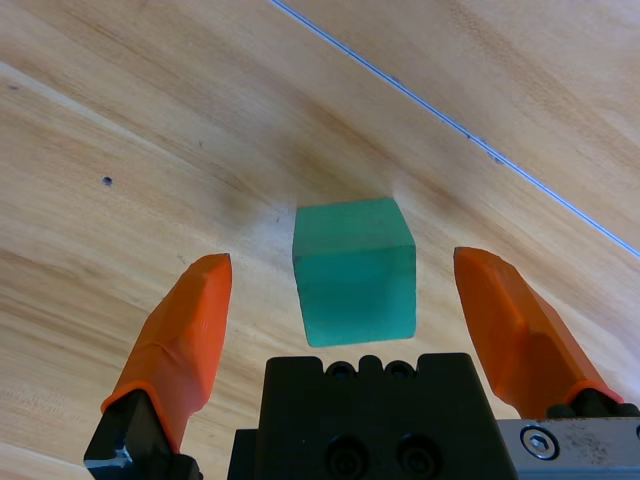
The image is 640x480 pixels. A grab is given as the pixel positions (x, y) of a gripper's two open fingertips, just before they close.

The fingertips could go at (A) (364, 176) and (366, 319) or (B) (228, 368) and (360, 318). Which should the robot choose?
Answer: A

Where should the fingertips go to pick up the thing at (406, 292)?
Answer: [[274, 265], [428, 247]]

